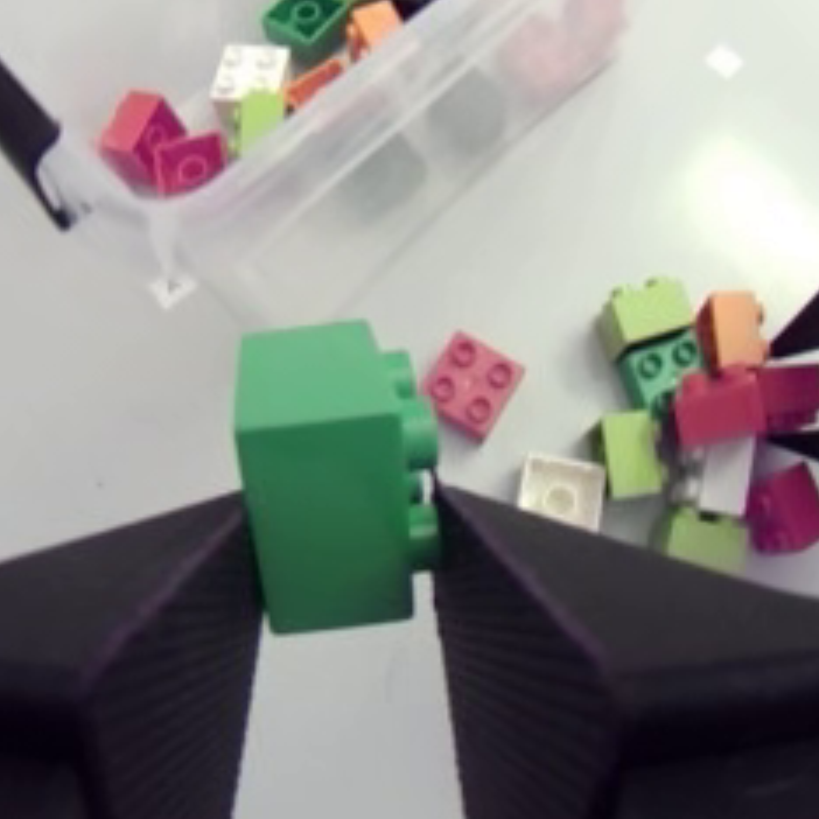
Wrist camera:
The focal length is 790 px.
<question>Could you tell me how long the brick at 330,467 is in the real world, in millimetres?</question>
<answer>I'd put the brick at 330,467 at 43 millimetres.</answer>
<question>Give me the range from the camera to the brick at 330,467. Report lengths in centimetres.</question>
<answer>It's about 9.6 centimetres away.</answer>
